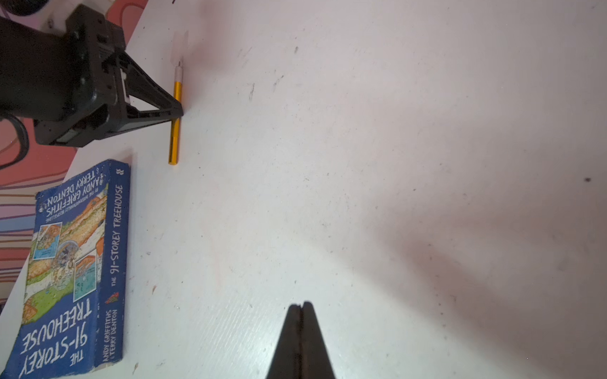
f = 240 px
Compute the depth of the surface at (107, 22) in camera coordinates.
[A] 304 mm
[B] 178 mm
B
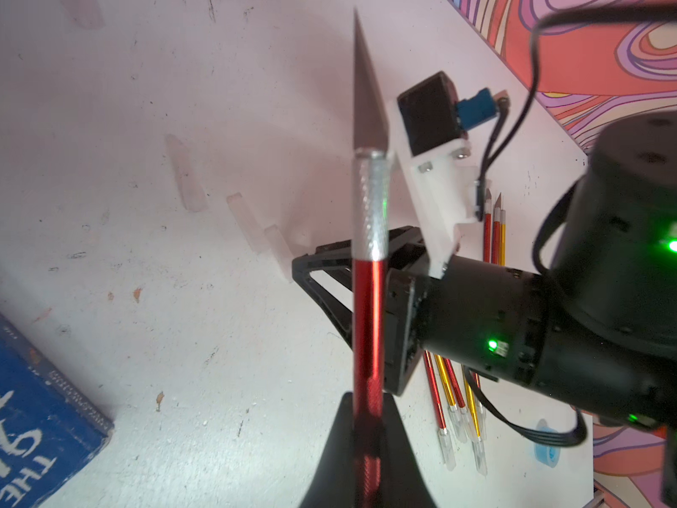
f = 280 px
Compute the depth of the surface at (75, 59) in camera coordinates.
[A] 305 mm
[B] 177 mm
B
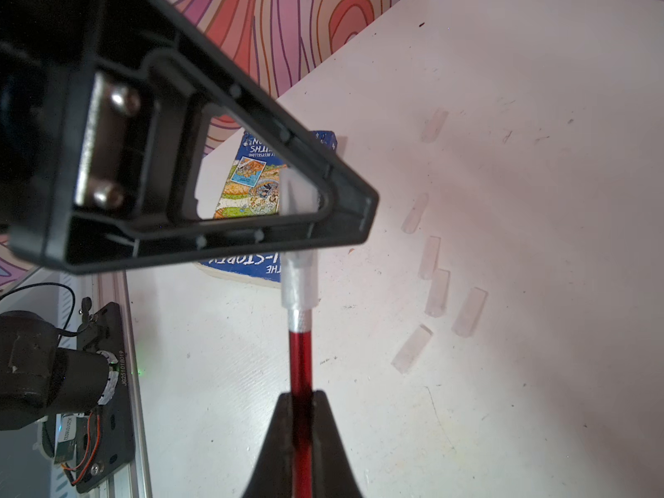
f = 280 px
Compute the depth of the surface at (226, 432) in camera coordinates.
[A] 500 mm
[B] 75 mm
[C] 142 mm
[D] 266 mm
D
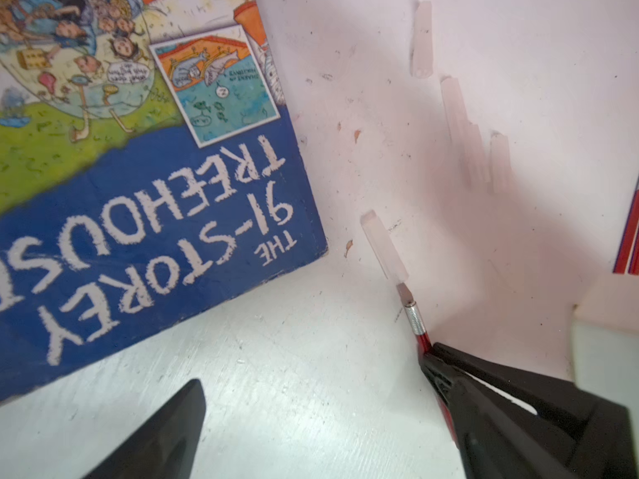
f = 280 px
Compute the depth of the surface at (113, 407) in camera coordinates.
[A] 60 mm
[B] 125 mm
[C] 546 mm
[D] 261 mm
B
